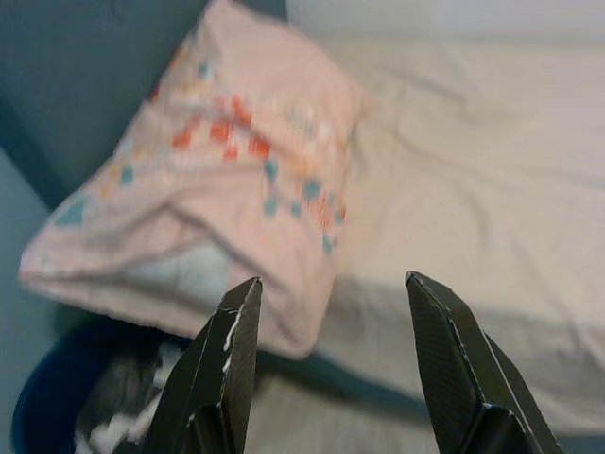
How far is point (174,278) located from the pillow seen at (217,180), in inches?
5.3 inches
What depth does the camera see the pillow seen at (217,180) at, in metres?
0.500 metres
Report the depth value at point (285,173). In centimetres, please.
53.4 centimetres
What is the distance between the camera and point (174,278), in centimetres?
47.7 centimetres
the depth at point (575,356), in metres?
0.469 metres
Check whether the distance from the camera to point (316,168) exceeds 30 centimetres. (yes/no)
yes
